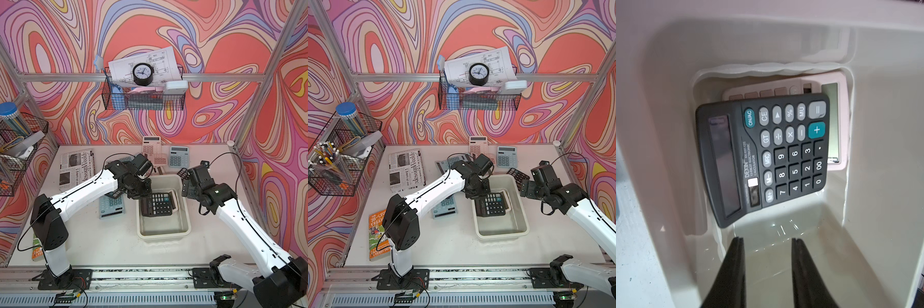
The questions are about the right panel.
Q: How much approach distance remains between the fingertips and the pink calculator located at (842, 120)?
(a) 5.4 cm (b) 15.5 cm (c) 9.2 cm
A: (b) 15.5 cm
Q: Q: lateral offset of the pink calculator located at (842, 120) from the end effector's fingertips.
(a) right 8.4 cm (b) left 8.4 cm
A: (a) right 8.4 cm
